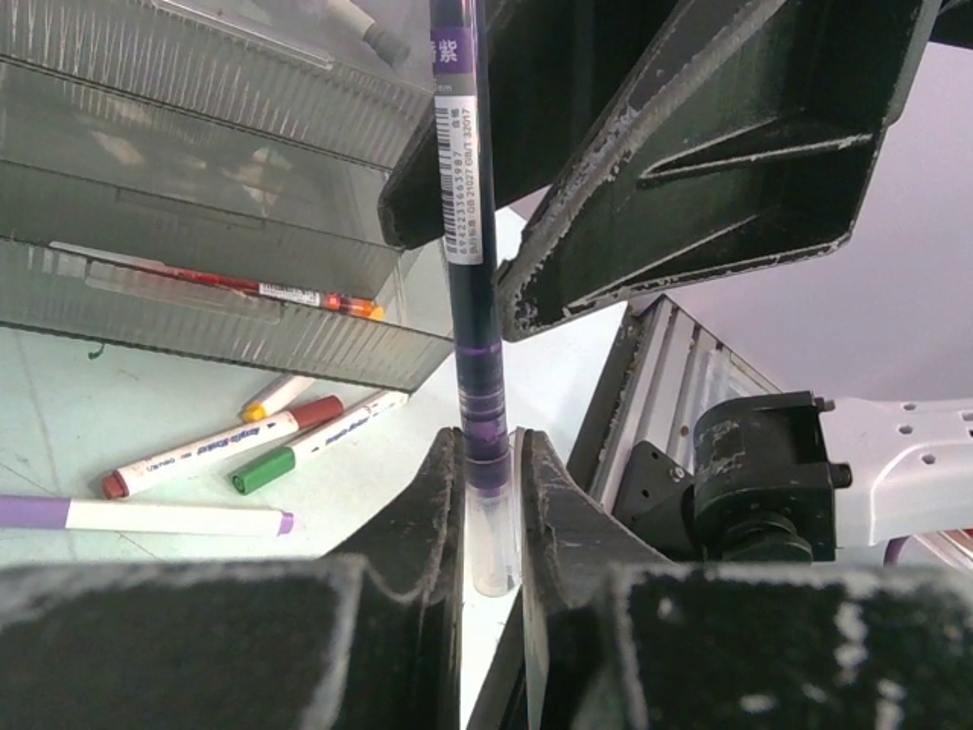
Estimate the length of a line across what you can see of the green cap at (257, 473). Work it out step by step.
Physical size ≈ 3.1 cm
Edge pixels: (235, 486), (293, 454)
Apparent size = sqrt((293 - 235)^2 + (486 - 454)^2) = 66 px
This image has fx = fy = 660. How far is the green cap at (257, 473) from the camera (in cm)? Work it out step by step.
Distance = focal length * physical size / apparent size = 660 * 3.1 / 66 = 31.0 cm
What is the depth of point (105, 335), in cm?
26.3
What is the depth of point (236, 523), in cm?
30.0
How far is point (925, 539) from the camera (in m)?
0.66
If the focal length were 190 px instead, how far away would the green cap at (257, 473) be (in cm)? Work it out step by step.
Distance = focal length * physical size / apparent size = 190 * 3.1 / 66 = 8.9 cm
